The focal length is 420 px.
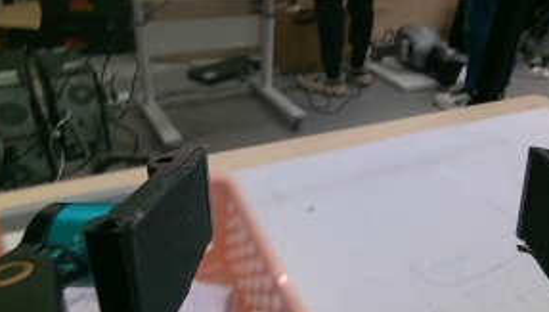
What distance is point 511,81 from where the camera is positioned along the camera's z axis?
2589 millimetres

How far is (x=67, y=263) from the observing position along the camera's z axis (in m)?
0.077

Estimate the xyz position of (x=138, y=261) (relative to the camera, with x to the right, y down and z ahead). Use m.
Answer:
(-0.022, 0.017, 0.071)

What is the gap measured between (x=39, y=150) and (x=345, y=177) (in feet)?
4.354

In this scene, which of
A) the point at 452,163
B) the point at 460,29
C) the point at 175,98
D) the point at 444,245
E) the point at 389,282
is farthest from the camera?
the point at 460,29

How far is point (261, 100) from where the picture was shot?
2.159 metres

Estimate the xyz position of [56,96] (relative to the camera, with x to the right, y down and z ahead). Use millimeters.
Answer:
(-729, -201, 1493)

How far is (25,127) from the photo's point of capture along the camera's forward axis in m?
1.456

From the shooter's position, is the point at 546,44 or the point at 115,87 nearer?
the point at 115,87

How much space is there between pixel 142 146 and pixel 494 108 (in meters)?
1.357

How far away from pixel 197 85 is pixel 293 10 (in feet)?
2.156

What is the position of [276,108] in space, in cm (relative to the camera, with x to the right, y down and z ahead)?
(1.5, -23.4, 204.6)

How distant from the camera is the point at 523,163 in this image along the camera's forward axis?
20.02 inches

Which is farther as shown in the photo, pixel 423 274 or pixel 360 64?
pixel 360 64

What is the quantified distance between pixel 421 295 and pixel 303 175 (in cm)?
19.3

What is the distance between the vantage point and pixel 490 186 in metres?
0.461

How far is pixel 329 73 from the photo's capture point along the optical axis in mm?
2186

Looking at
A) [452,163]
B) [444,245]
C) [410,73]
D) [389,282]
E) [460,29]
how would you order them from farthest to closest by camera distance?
[460,29], [410,73], [452,163], [444,245], [389,282]

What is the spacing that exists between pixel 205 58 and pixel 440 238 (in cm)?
230.6

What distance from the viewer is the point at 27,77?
1418 mm

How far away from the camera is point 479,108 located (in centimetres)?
69.8

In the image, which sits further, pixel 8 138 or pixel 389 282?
pixel 8 138

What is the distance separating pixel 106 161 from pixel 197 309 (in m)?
1.375
